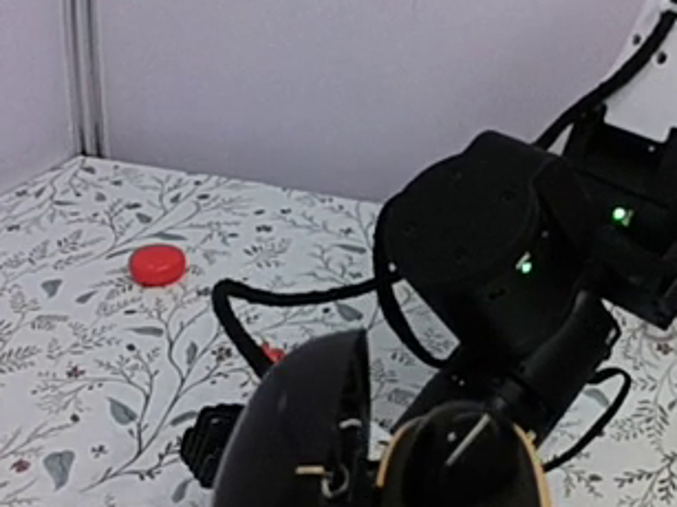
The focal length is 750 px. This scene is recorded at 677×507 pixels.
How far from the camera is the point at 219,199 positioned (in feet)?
2.545

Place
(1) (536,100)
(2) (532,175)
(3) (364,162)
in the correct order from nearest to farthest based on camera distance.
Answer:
1. (2) (532,175)
2. (1) (536,100)
3. (3) (364,162)

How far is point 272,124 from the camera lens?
33.44 inches

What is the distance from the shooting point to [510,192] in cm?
25.6

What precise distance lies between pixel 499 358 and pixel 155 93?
71.3 cm

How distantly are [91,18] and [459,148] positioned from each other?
1.598ft

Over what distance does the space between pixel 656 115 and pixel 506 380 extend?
132 mm

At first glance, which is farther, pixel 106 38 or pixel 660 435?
pixel 106 38

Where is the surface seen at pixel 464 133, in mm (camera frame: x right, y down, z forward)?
(129, -125, 765)

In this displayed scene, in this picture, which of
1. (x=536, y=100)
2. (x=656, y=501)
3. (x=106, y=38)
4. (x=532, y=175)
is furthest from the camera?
(x=106, y=38)

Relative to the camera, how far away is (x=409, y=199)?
0.913 ft

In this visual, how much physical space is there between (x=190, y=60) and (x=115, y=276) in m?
0.337

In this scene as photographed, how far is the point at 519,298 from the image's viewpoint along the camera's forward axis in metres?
0.256

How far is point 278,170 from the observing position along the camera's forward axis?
87.0cm

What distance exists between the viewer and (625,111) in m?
0.312

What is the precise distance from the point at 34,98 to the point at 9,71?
0.178ft

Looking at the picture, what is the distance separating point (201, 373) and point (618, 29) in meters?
0.488

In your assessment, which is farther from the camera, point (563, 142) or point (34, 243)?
point (34, 243)

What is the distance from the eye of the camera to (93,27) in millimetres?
889

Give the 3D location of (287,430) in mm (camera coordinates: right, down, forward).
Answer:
(-6, 22, 90)

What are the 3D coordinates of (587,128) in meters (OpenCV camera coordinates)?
(0.113, -0.057, 0.327)

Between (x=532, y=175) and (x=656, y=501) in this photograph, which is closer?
(x=532, y=175)

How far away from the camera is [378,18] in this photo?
751 millimetres
